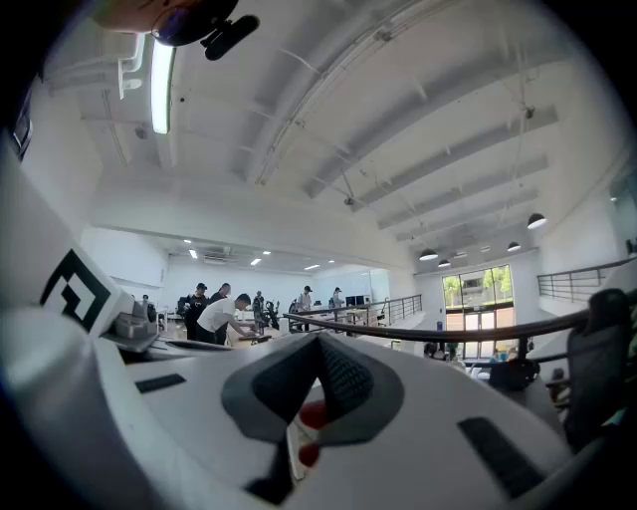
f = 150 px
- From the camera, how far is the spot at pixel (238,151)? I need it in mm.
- Around 1921 mm
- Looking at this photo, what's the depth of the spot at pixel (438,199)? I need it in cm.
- Around 351.1 cm
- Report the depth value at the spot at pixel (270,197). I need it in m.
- Around 2.744 m
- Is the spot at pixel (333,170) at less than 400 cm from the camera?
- Yes
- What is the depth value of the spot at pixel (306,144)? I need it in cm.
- Around 210.1 cm
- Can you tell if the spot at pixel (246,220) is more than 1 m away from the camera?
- Yes
